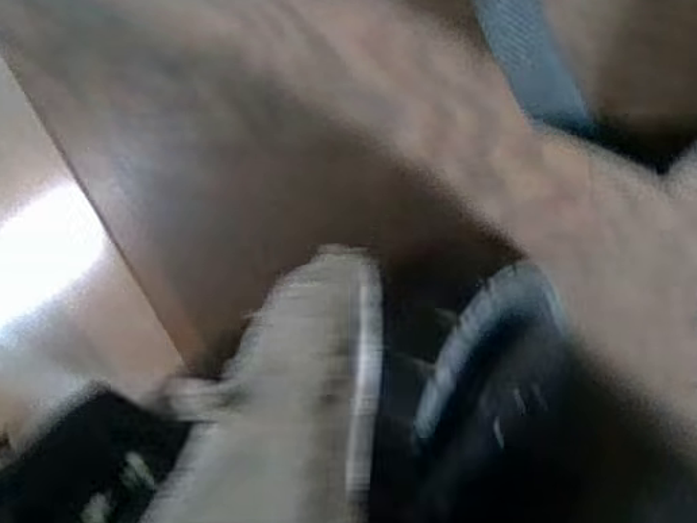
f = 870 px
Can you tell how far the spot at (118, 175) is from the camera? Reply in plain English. Somewhere near 67.5 cm.
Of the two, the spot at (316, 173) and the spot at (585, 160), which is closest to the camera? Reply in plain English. The spot at (585, 160) sits closer.
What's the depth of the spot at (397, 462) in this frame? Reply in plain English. Roughly 36.1 cm.
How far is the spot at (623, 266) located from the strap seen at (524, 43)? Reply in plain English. They're about 12.8 cm apart.
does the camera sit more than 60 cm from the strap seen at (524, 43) No
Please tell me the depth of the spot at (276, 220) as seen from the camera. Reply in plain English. It's about 57.9 cm away.
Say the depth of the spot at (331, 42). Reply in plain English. The spot at (331, 42) sits about 43.4 cm away.
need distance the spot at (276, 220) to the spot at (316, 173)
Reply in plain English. Just about 7.6 cm.
